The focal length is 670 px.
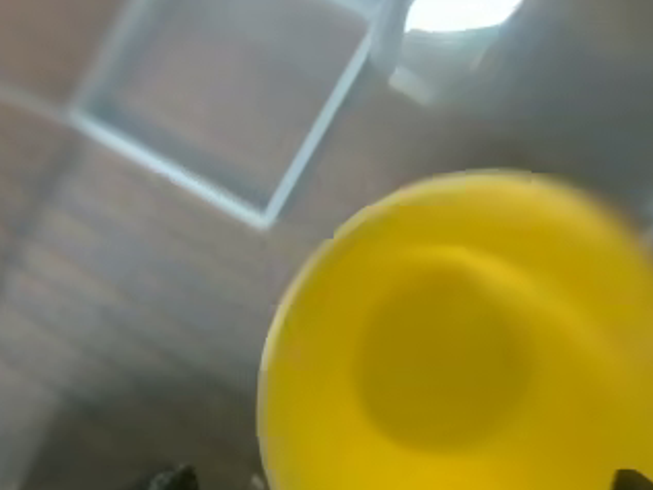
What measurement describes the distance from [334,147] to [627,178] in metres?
0.09

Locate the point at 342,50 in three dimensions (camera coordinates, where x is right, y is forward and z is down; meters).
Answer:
(0.006, 0.213, -0.061)

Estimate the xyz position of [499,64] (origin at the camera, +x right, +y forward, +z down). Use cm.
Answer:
(5.5, 20.9, -5.7)

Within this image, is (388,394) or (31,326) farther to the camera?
(31,326)

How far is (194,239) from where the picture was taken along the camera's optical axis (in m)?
0.21

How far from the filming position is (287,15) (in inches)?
8.51

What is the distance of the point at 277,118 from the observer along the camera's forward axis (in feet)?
0.70

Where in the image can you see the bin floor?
[215,95]

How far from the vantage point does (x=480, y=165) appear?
20.7 cm

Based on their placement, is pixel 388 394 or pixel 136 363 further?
pixel 136 363

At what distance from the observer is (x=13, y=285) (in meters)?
0.22

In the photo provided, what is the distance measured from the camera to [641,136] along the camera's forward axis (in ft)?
0.67

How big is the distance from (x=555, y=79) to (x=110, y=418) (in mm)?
174

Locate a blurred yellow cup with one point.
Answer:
[476,388]

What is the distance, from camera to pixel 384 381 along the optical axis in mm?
189

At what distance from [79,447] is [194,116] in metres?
0.11

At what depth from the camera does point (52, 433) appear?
8.31 inches

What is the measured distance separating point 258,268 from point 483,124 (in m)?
0.08
